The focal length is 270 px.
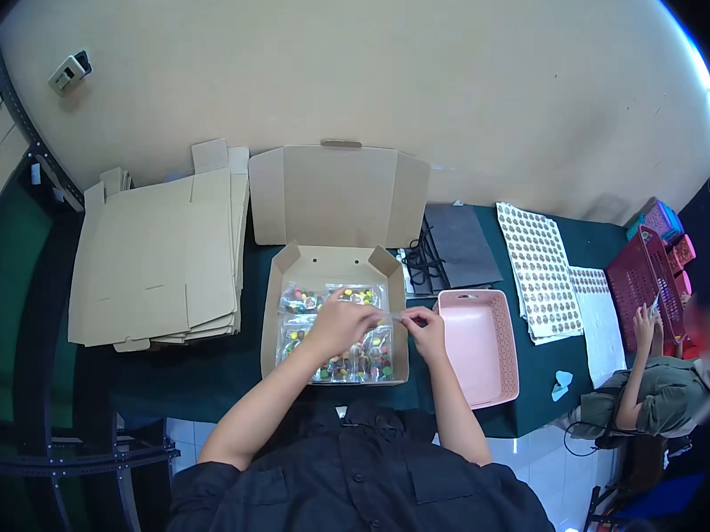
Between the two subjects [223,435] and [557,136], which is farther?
[557,136]

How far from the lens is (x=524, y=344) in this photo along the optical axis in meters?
0.693

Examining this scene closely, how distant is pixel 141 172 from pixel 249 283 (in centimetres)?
48.1

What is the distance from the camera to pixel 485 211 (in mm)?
927

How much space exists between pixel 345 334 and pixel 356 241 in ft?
1.496

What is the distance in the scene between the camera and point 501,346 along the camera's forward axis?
2.263ft

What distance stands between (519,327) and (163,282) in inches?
37.01

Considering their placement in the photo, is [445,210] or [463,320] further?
[445,210]

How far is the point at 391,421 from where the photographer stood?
17.76 inches

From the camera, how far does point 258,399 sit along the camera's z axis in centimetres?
34.2

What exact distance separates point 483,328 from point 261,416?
25.40 inches

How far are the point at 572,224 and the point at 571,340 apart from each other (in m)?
0.682

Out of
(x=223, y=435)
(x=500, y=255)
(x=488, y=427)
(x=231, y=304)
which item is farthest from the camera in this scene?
(x=500, y=255)

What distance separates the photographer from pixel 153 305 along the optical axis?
41.4cm

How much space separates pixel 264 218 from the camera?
0.712 metres

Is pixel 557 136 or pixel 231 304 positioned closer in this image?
pixel 231 304

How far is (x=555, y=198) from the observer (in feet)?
3.149

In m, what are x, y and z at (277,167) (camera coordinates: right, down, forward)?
(-0.202, -0.261, 0.660)

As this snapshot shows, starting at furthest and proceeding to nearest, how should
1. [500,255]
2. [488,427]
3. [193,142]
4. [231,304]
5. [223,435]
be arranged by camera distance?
[500,255], [488,427], [193,142], [231,304], [223,435]

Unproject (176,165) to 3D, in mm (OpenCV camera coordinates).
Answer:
(-484, -279, 589)

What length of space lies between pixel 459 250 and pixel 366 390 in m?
0.494

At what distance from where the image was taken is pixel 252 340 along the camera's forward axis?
65.3 cm

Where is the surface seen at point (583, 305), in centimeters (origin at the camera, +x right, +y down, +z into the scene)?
(92.0, 15.1, 79.4)
